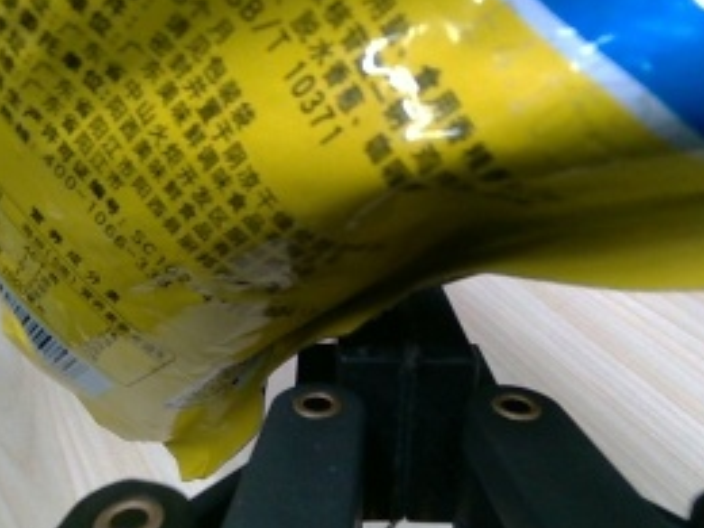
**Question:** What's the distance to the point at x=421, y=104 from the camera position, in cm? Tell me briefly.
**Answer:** About 6 cm.

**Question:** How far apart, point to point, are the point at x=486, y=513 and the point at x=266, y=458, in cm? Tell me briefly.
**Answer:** Just about 3 cm.

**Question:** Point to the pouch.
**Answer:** x=291, y=144

